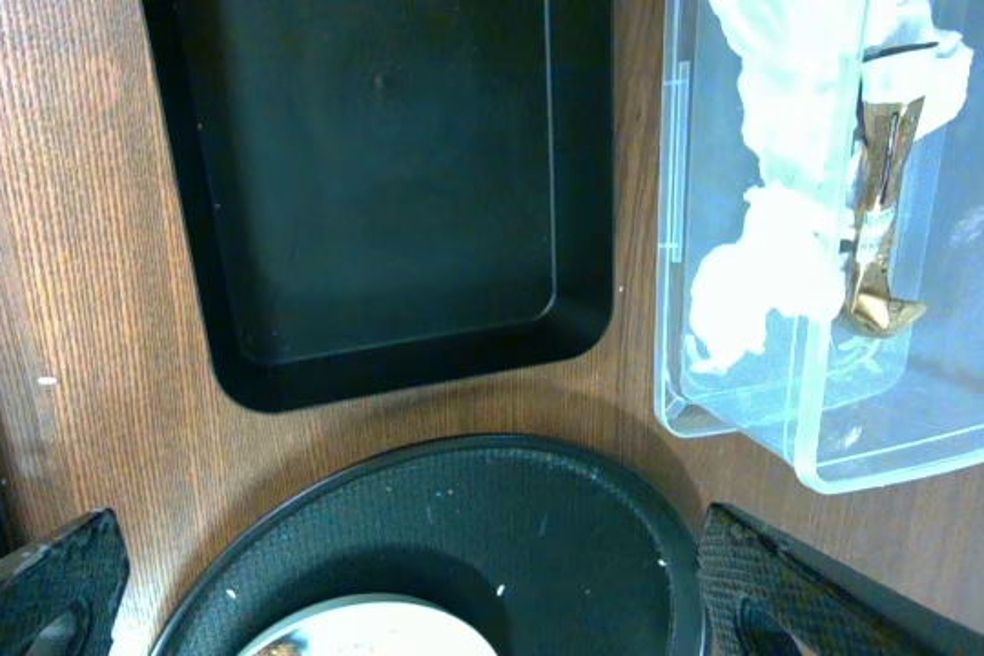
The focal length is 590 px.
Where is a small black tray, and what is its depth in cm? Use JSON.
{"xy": [392, 126], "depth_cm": 27.9}
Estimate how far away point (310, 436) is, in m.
0.308
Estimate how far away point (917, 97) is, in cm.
29.1
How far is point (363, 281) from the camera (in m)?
0.294
